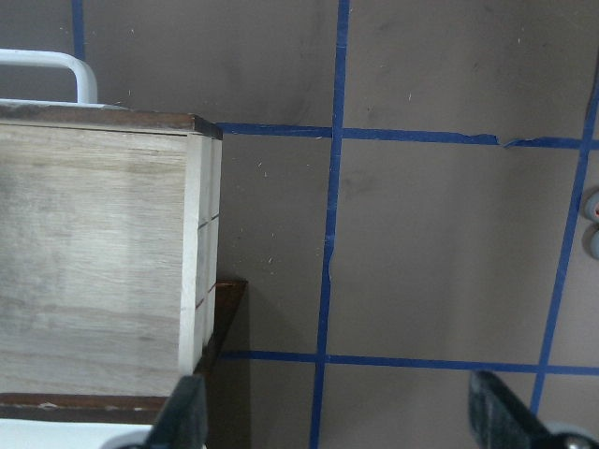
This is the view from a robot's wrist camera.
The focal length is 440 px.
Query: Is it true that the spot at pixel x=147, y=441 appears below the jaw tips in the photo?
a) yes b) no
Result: a
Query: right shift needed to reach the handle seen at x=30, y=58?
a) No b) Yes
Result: a
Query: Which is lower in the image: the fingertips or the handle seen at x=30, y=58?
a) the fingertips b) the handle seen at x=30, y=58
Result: a
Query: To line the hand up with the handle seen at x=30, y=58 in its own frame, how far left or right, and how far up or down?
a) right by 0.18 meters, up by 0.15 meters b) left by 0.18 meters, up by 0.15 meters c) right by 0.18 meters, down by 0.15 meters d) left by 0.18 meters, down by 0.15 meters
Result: b
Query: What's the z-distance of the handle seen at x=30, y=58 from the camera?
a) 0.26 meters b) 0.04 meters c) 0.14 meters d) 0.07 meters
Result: a
